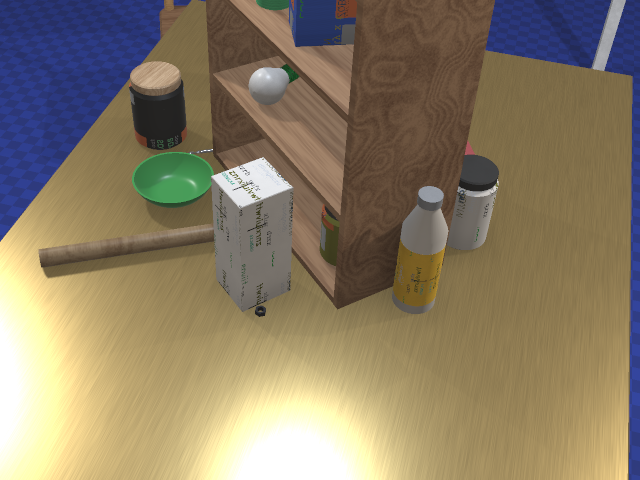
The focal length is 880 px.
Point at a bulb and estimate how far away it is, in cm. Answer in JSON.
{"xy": [271, 84], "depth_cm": 116.1}
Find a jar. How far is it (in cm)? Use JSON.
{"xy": [473, 203], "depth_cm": 116.1}
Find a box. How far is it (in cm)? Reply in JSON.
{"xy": [252, 232], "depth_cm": 104.1}
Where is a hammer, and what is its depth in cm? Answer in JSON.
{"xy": [126, 245], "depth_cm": 117.4}
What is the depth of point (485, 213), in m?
1.181
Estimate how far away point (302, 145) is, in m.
1.134
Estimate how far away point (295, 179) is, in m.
1.309
